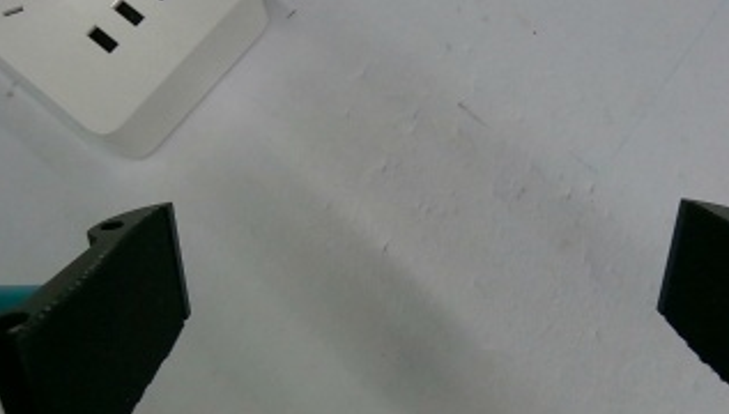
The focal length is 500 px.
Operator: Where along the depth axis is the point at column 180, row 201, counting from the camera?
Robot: Looks like 20.5 centimeters.
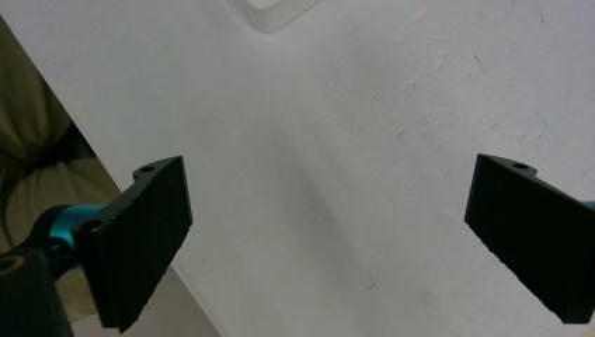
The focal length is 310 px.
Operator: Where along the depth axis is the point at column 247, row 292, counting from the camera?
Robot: Looks like 19.4 centimeters.
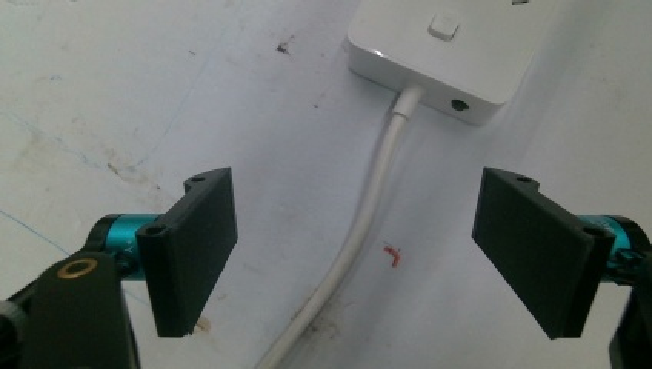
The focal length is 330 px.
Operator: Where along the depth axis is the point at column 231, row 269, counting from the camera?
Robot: Looks like 18.4 centimeters.
